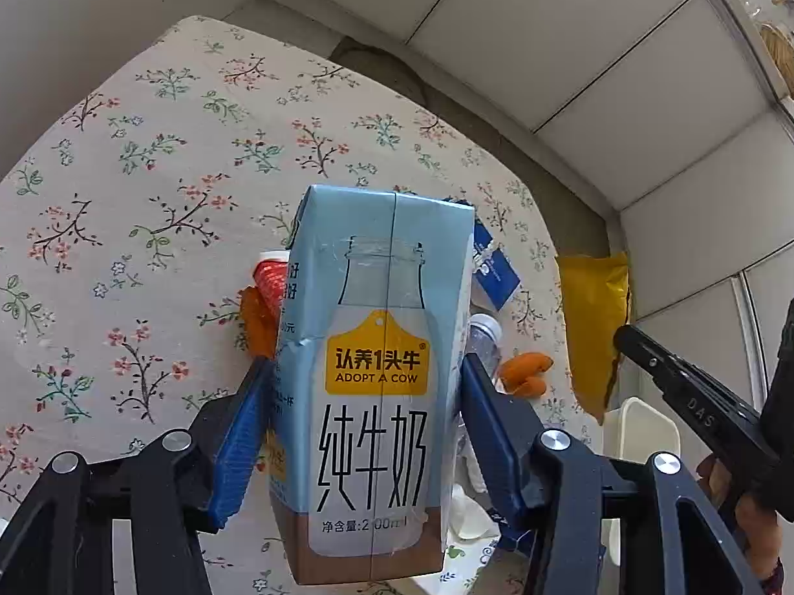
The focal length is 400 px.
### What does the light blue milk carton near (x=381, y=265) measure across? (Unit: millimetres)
48 millimetres

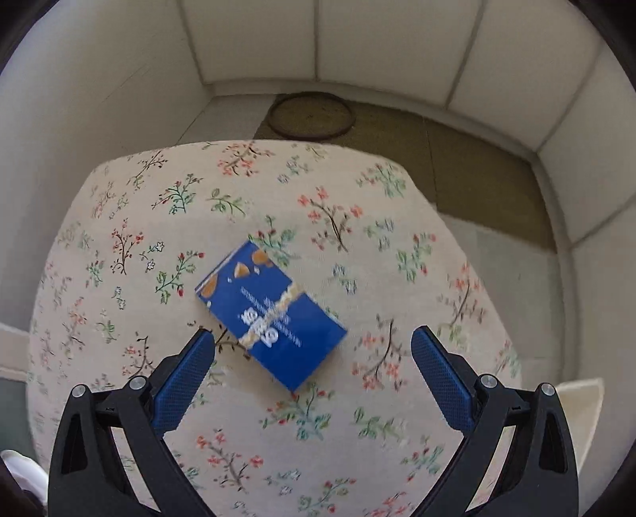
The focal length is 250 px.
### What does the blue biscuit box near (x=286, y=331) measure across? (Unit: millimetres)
53 millimetres

